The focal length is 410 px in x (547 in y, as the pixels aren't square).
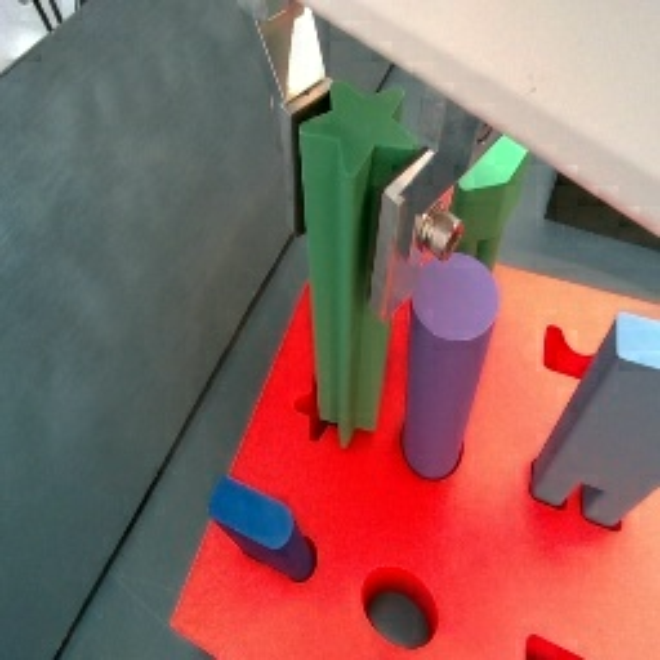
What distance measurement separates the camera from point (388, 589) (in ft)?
0.772

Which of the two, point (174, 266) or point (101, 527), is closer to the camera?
point (101, 527)

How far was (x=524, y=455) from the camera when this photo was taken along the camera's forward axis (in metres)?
0.221

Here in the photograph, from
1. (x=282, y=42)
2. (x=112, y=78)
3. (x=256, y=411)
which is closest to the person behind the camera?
(x=282, y=42)

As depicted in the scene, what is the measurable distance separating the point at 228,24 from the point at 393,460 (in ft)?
1.068

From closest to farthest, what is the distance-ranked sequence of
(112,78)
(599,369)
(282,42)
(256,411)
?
(282,42)
(599,369)
(256,411)
(112,78)

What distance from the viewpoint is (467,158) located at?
0.101 m

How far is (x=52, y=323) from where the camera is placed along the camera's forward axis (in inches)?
10.51

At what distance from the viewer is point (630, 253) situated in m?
0.333

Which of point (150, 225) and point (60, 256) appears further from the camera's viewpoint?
point (150, 225)

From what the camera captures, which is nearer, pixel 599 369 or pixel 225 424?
pixel 599 369

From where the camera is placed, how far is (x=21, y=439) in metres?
0.250

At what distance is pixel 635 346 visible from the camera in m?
0.133

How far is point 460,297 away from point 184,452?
23.4 centimetres

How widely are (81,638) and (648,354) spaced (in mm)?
324

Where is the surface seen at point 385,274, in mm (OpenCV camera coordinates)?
(20, -14, 127)

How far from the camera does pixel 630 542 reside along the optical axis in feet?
0.642

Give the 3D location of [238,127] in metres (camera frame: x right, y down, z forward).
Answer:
(-0.076, -0.139, 0.363)

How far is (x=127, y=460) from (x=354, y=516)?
170mm

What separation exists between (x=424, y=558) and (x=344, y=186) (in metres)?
0.153

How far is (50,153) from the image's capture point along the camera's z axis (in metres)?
0.277

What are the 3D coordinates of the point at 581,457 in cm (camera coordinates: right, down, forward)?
(11.3, 4.1, 17.4)

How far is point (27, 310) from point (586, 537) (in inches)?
13.41
